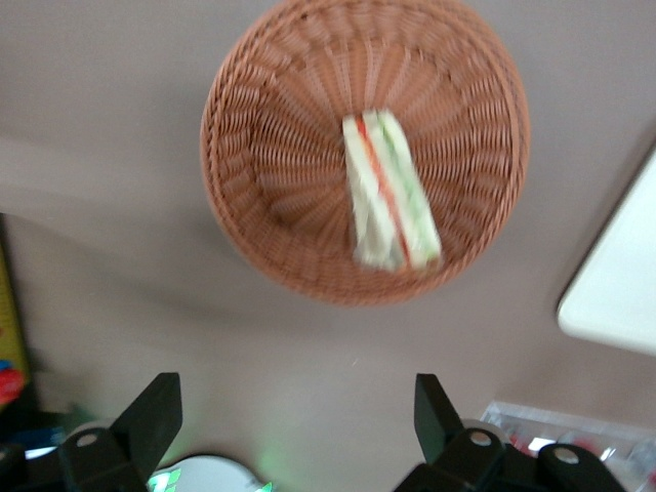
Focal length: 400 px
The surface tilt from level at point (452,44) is 52 degrees.
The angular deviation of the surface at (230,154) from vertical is 28 degrees.
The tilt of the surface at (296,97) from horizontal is 2 degrees.
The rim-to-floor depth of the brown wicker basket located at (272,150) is 46 millimetres.
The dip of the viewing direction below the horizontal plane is 63 degrees.
